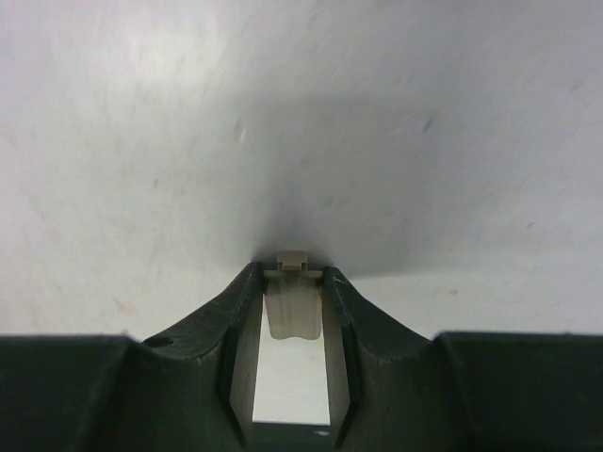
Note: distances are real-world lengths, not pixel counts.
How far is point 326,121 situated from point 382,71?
20 millimetres

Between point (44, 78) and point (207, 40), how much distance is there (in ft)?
0.156

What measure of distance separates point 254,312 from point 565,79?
0.351ft

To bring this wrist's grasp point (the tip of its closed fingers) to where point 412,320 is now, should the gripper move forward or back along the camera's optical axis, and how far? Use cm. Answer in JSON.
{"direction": "forward", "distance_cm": 2.1}

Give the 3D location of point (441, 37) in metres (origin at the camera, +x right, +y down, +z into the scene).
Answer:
(0.035, -0.047, 0.091)

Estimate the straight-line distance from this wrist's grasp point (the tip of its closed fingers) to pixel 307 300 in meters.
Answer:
0.015

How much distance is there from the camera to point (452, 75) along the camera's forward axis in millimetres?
97

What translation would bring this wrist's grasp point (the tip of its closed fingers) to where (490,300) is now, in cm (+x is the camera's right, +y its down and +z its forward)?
(8.6, 1.4, 1.1)

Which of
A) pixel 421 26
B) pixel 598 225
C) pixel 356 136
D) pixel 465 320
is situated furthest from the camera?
pixel 465 320

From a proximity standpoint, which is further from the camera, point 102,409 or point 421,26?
point 421,26

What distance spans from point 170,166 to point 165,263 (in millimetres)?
48

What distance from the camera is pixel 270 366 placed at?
0.204 metres

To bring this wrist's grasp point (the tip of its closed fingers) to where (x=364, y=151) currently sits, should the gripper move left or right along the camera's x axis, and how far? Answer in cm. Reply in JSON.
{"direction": "right", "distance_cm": 2.3}

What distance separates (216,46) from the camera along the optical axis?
0.094 metres

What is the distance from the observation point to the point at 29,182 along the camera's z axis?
0.124 meters

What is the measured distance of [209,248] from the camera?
0.468 ft

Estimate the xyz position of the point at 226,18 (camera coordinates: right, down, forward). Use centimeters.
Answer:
(-1.8, -5.0, 9.0)

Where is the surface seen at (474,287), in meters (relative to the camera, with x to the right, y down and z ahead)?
(0.073, 0.026, 0.154)

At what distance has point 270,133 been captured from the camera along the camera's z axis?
0.110 m

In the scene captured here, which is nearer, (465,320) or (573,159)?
(573,159)

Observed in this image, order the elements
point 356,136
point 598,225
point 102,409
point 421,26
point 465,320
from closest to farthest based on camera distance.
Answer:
point 102,409
point 421,26
point 356,136
point 598,225
point 465,320

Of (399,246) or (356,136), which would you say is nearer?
(356,136)

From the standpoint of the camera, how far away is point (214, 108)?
0.105 meters

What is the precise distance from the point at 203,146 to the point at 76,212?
58mm

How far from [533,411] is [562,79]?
0.327 feet

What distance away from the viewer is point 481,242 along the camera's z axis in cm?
13.7

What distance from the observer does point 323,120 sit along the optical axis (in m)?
0.107
